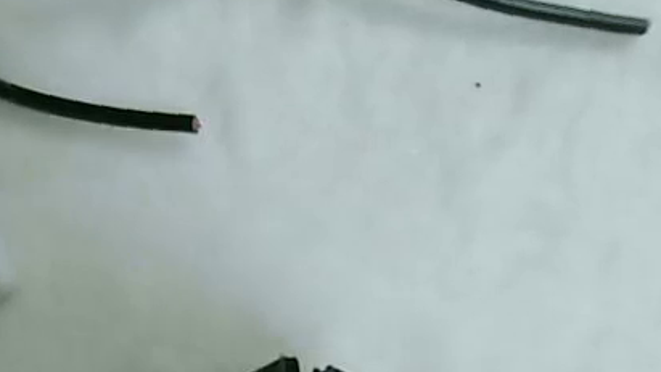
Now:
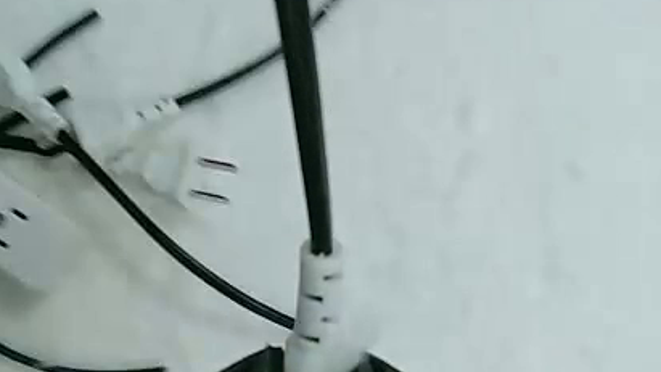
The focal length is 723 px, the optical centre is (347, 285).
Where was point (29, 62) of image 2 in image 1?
out of view
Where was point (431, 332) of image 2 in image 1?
out of view
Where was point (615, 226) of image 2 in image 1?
out of view
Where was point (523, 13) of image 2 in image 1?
out of view
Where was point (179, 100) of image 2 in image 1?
out of view
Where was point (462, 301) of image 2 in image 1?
out of view
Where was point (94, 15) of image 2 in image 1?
out of view
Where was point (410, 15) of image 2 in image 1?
out of view
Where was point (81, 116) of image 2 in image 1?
out of view
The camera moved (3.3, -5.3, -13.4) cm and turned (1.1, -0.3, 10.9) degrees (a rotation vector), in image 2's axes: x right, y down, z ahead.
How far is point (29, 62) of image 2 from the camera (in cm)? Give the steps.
In image 1: out of view, so can't triangulate
Depth: about 27.4 cm
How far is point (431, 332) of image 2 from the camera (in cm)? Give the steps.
In image 1: out of view, so can't triangulate
Depth: about 27.5 cm
